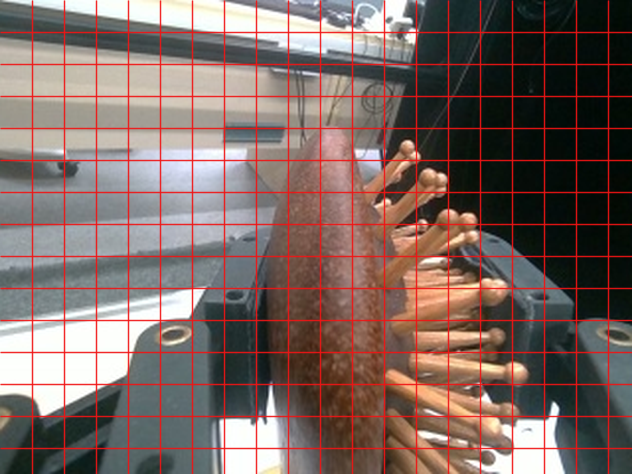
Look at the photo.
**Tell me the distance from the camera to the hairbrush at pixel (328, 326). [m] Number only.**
0.07

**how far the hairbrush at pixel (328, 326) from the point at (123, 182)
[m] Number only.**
1.82

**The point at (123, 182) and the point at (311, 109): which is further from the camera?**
point at (123, 182)

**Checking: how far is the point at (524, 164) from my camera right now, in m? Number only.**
1.32

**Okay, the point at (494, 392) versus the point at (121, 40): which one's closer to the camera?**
point at (494, 392)

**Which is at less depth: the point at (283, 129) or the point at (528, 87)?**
point at (528, 87)

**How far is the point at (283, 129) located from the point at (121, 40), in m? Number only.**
0.72

